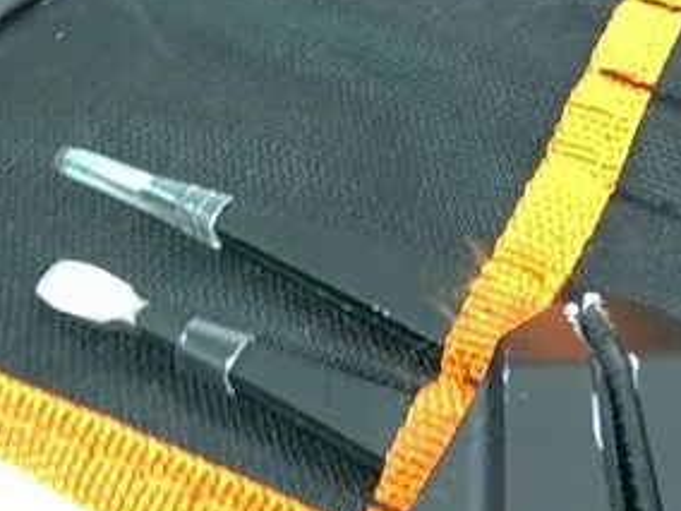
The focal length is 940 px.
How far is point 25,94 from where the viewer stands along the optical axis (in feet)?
0.463

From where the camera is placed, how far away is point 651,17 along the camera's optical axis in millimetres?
132

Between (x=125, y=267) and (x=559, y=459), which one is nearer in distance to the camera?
(x=559, y=459)

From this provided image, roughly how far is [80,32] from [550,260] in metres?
0.081

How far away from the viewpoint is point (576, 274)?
0.361 feet

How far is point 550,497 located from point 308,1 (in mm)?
100

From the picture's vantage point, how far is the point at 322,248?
0.382 feet

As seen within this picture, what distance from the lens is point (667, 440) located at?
0.066m

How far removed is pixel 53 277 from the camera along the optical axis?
0.121 meters

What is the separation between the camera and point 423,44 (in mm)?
136

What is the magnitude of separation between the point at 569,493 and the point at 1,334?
79 millimetres

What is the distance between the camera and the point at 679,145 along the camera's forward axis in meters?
0.117

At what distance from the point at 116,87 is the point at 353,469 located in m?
0.068

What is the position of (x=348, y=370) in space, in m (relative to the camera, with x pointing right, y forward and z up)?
(0.001, 0.110, -0.013)

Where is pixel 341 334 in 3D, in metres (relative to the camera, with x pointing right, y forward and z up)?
(0.000, 0.113, -0.009)

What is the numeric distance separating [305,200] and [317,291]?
0.014m

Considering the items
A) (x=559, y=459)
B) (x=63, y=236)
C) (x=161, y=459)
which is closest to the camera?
(x=559, y=459)

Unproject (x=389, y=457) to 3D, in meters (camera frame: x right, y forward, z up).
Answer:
(0.005, 0.101, -0.022)

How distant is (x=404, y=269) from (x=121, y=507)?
0.041m

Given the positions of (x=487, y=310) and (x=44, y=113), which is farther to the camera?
(x=44, y=113)

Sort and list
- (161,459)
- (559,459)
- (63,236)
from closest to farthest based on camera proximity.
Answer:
1. (559,459)
2. (161,459)
3. (63,236)

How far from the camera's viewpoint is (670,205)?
0.113m

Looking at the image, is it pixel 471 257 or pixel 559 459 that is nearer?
pixel 559 459
